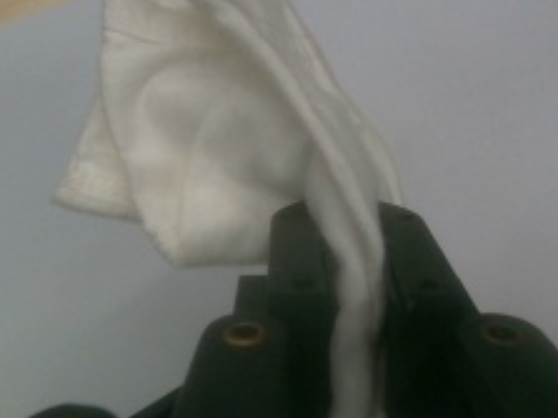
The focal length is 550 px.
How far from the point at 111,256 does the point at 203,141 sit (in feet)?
0.651

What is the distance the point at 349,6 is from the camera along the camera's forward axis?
377mm

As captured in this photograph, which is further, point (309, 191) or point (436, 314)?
point (309, 191)

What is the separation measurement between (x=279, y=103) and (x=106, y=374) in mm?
216

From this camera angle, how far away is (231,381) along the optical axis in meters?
0.063

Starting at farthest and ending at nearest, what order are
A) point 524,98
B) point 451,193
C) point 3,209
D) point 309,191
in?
1. point 524,98
2. point 451,193
3. point 3,209
4. point 309,191

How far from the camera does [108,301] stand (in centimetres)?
28.5

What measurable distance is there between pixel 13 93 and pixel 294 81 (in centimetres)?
26.9

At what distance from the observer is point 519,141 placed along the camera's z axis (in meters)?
0.366

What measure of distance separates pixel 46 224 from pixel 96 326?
0.062 meters

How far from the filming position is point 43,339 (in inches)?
10.77

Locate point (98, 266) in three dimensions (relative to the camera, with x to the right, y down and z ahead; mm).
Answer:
(-96, 31, 290)

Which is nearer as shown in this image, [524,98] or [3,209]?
[3,209]

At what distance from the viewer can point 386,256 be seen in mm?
91

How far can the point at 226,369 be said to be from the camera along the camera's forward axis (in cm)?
6.5

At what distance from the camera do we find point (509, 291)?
1.077ft

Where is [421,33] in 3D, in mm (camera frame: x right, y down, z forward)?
(100, -123, 380)

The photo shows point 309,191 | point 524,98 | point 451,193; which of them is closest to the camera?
point 309,191

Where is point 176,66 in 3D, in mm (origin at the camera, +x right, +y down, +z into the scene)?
(-21, -29, 113)

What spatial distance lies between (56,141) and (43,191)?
31mm

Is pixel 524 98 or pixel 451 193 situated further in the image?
pixel 524 98

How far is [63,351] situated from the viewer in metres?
0.274

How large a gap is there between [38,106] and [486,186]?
10.95 inches
